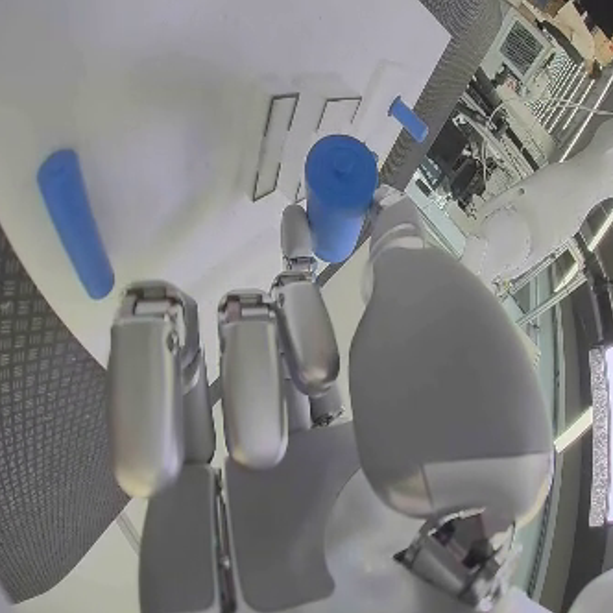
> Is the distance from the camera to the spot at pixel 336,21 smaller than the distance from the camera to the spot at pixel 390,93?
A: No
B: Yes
B
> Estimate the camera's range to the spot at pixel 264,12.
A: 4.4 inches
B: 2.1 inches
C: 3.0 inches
C
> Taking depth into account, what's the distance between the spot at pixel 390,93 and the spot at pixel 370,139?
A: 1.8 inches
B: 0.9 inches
A
